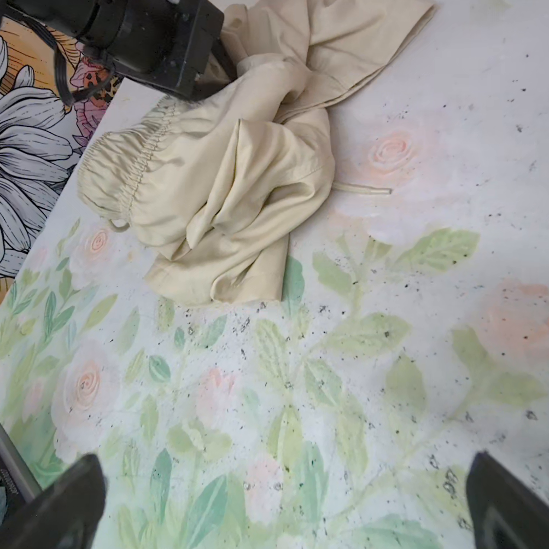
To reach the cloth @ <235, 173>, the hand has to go left.
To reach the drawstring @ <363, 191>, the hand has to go right.
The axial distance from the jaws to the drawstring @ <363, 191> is 224 mm.
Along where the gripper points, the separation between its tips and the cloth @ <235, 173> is 200 mm.
